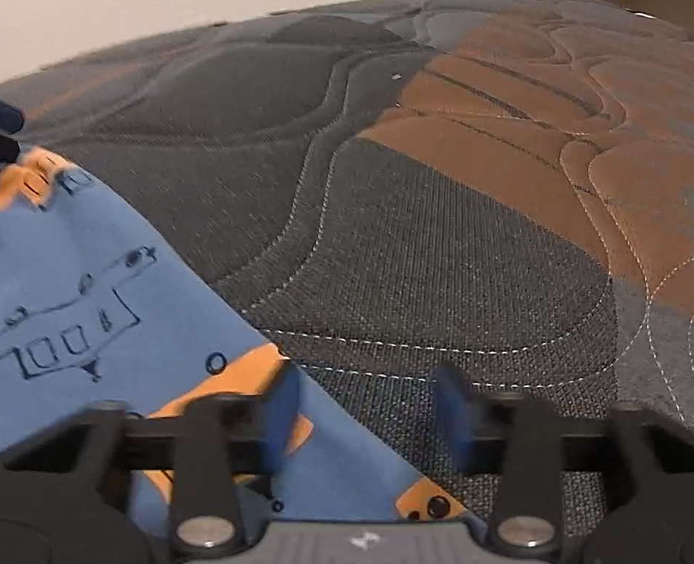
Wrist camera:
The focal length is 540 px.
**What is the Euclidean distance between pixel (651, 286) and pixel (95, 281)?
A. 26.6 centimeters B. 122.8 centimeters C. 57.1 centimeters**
A

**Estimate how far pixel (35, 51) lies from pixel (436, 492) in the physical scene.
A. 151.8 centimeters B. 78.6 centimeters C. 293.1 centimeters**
A

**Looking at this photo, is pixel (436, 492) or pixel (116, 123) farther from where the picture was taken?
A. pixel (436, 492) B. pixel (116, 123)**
B

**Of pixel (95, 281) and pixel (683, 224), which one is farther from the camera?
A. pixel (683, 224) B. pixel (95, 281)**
A

